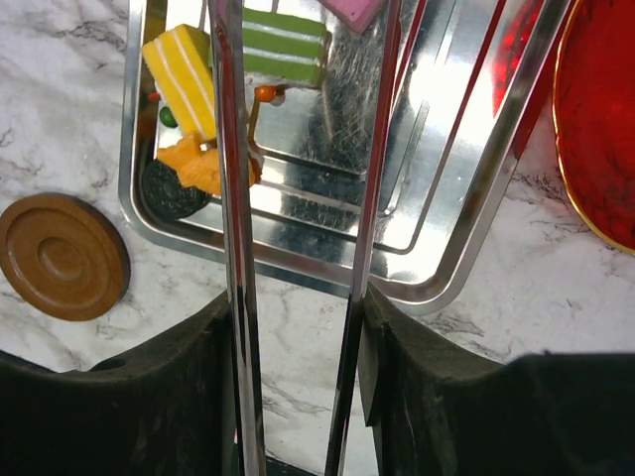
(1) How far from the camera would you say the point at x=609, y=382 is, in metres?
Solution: 0.033 m
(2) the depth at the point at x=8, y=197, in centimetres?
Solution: 30.8 cm
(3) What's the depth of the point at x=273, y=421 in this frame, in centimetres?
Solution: 35.8 cm
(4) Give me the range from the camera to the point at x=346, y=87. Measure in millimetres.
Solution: 249 mm
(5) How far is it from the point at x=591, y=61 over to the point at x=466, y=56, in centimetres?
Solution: 7.2 cm
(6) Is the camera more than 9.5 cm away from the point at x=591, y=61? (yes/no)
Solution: yes
